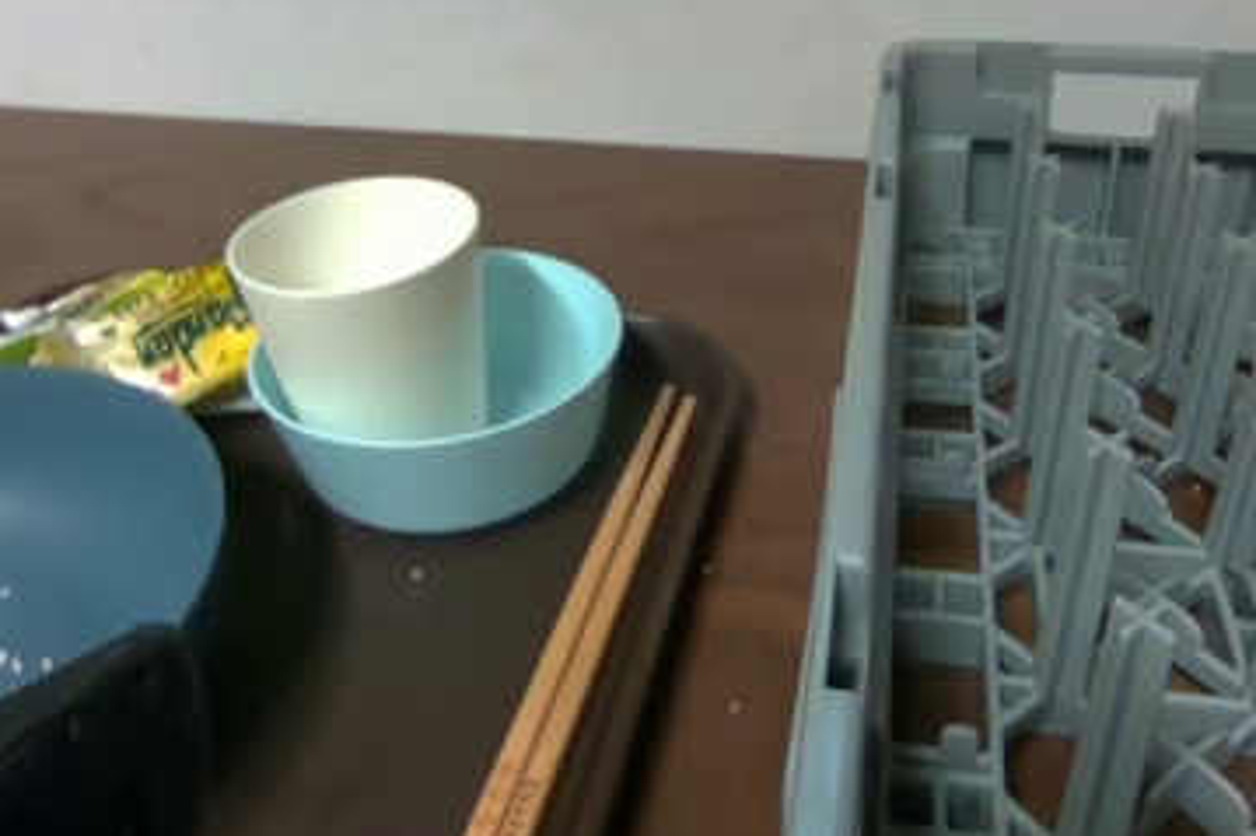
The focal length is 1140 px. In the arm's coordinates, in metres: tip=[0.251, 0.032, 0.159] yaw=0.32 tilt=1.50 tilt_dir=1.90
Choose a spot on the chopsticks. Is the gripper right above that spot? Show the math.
Chopsticks: at (579, 641)
Where the gripper would land: below the picture
Offset right in the picture ≈ -0.050 m
Offset up in the picture ≈ 0.163 m
Picture right, in the arm's axes = (cos(yaw), sin(yaw)) = (cos(0.32), sin(0.32)) = (0.949, 0.315)
Picture up, in the arm's axes = (-sin(yaw), cos(yaw)) = (-0.315, 0.949)
Move = offset right × picture right + offset up × picture up = -0.050 × (0.949, 0.315) + 0.163 × (-0.315, 0.949) = (-0.099, 0.139) m
Goal = tip + move = (0.251, 0.032) + (-0.099, 0.139) = (0.152, 0.171) m
Length of the move = √((-0.099)² + 0.139²) = 0.171 m
Lined up (within 0.02 m)? 0.171 ≥ 0.02, so no
